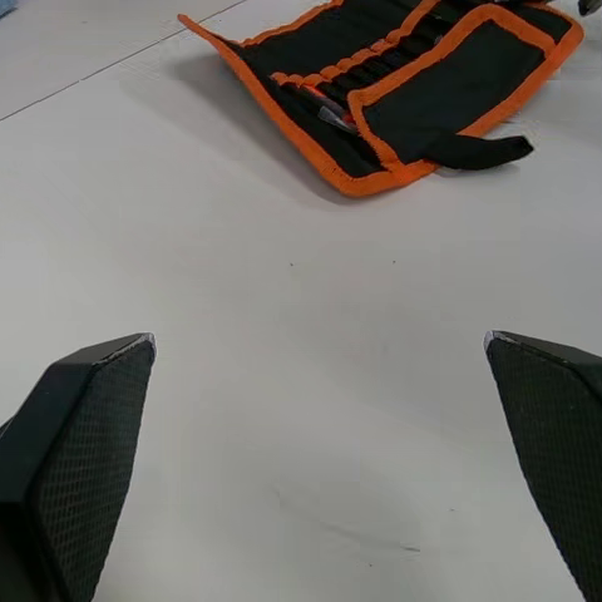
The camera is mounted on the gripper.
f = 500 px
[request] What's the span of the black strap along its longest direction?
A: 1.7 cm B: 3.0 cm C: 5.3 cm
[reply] C
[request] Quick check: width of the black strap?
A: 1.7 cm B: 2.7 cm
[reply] A
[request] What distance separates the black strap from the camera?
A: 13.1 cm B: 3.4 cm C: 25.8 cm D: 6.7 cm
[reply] C
